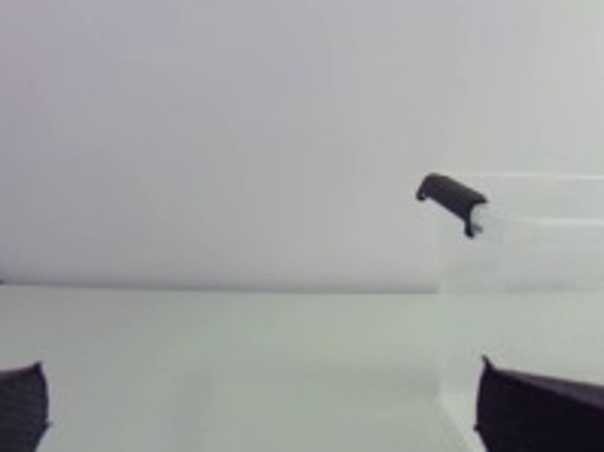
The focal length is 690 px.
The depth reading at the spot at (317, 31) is 749 millimetres.
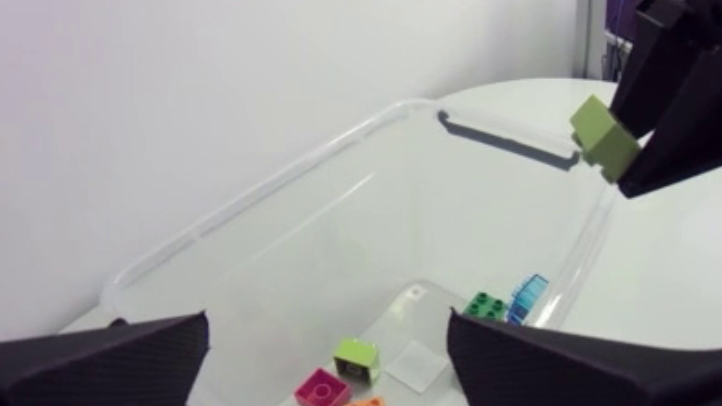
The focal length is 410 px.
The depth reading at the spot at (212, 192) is 512 millimetres.
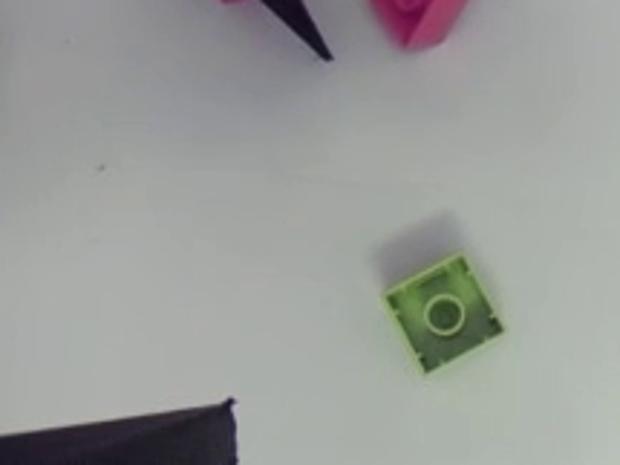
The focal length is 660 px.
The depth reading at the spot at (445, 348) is 214 millimetres.
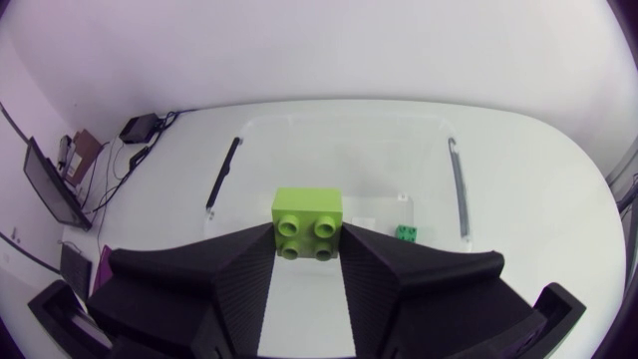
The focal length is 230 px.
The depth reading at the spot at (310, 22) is 406 millimetres.
